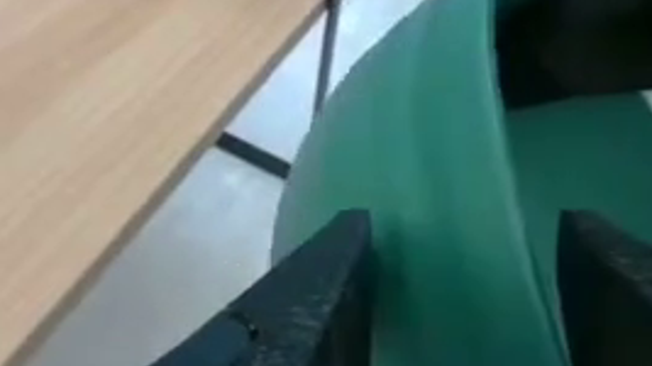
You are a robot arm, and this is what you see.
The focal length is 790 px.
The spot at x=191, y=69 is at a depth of 12.2 inches.
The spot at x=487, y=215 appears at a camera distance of 3.9 inches.
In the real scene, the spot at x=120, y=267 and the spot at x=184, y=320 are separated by 1.9 inches, point to point.
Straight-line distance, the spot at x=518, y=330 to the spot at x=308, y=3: 10.3 inches.
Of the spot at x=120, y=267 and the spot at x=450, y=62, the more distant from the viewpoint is the spot at x=120, y=267.
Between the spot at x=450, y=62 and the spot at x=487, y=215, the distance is 1.0 inches.
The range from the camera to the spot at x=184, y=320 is 16.6 inches.
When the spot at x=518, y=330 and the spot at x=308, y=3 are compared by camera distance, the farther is the spot at x=308, y=3.
